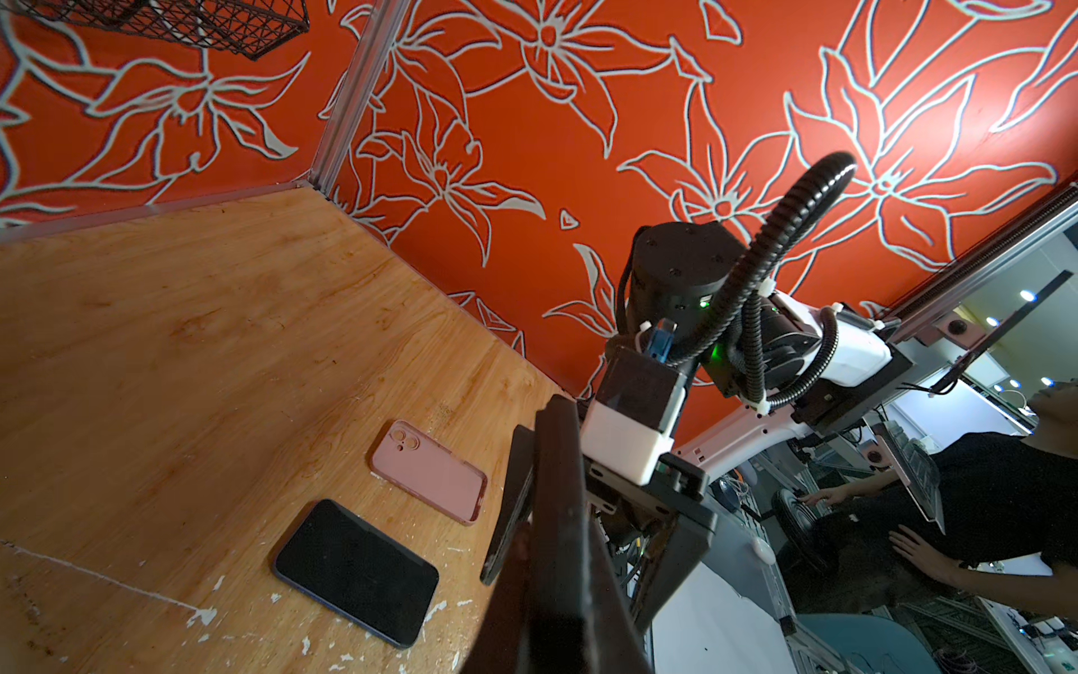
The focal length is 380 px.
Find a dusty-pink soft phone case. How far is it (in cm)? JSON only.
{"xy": [413, 461], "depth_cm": 47.7}
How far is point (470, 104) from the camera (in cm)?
68.3
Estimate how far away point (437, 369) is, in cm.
61.4
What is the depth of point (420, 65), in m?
0.671
